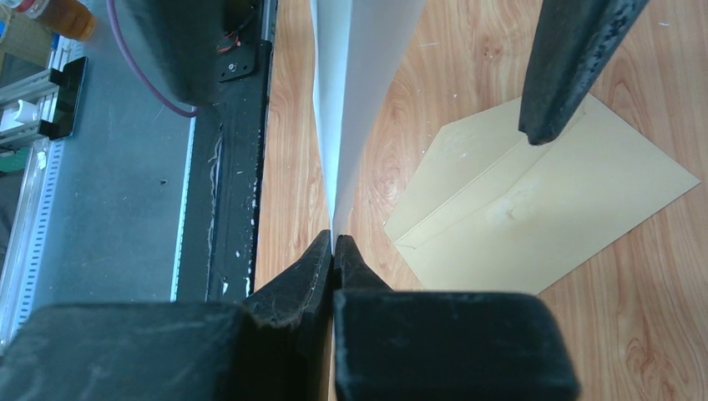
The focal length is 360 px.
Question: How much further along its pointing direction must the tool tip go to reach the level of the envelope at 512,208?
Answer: 11.5 cm

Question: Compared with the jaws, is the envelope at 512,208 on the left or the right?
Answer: right

